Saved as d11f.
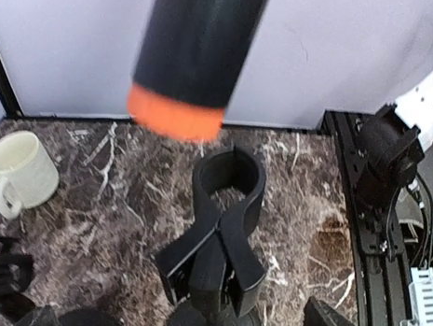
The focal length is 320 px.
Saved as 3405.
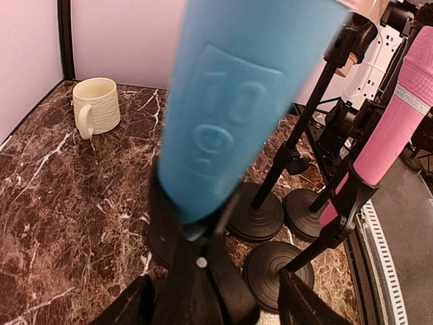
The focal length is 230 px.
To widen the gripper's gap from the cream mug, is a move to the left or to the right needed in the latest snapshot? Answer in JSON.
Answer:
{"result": "right"}
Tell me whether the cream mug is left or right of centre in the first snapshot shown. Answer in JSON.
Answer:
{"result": "left"}
